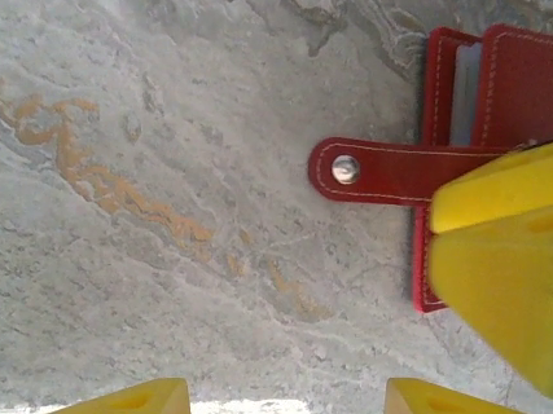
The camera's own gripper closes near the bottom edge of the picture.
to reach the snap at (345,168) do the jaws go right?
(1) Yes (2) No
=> 1
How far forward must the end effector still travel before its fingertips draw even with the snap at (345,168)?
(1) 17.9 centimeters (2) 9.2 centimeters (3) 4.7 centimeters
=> 2
